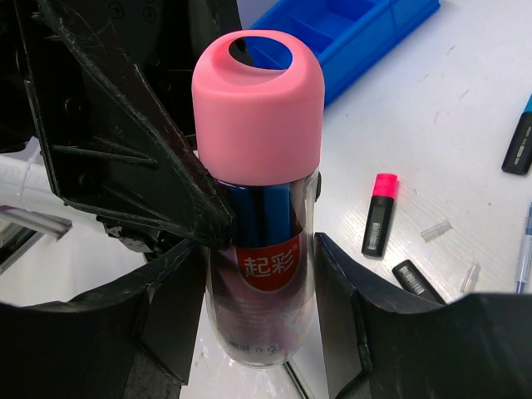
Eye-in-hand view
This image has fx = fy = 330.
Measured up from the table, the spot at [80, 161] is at 32.0 centimeters.
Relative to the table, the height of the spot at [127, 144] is 32.1 centimeters.
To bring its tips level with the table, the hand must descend 25.8 centimeters.
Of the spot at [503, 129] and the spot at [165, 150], the spot at [503, 129] is lower.
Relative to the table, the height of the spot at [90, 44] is 34.7 centimeters.
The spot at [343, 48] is 6.8 centimeters above the table.
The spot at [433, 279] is 0.0 centimeters above the table.
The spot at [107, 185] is 30.9 centimeters above the table.
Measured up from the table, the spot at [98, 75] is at 34.2 centimeters.
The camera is 38.0 centimeters above the table.
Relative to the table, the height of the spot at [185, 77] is 29.9 centimeters.
